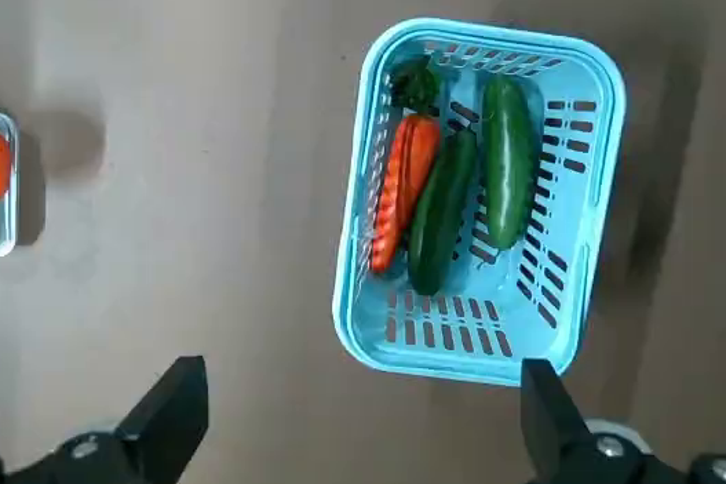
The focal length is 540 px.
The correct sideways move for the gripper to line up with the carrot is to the right.
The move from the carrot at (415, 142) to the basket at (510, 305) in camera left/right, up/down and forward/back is 9.6 centimeters to the right, 16.1 centimeters down and 2.5 centimeters forward.
